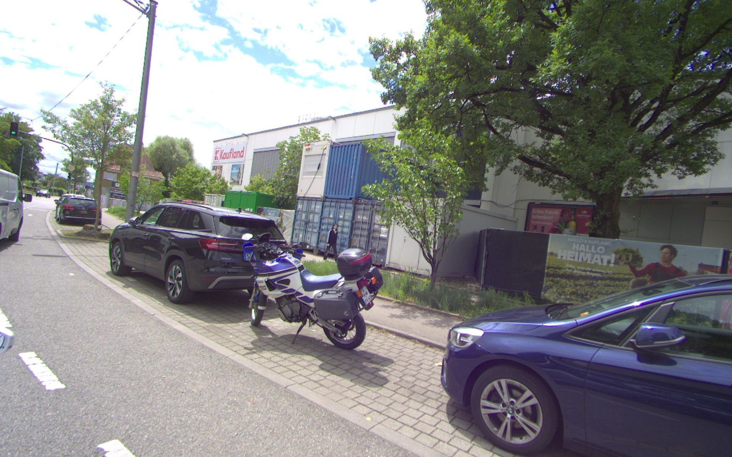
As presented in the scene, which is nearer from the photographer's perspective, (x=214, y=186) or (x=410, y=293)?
(x=410, y=293)

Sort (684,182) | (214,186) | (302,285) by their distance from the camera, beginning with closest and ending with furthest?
(302,285)
(684,182)
(214,186)

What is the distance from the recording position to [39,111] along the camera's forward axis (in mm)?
13550

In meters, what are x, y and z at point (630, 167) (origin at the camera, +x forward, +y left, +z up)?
(7.05, -4.92, 1.28)

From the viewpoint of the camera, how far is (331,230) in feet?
53.5

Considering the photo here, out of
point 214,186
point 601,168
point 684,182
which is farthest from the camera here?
point 214,186

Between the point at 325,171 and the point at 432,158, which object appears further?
the point at 325,171

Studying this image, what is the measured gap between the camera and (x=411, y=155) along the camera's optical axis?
7896mm

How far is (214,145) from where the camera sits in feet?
171

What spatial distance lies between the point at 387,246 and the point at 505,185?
11.4 meters

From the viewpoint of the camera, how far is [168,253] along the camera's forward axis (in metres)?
6.30

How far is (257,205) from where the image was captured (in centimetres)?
2419

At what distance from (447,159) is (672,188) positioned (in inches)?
675

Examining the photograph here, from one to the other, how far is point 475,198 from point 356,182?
931 centimetres

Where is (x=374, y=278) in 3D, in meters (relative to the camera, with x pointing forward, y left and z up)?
(4.82, -0.09, -0.48)

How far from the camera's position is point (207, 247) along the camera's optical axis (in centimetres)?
586

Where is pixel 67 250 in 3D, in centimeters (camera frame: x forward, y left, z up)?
(1078, 861, -33)

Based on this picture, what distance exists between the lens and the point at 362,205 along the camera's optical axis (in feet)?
55.0

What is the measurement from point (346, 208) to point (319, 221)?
2.06m

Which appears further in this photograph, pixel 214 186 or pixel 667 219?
pixel 214 186

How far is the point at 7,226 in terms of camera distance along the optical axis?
9471mm

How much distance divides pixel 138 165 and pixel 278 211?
8567 mm

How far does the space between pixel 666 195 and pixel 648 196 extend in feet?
2.70
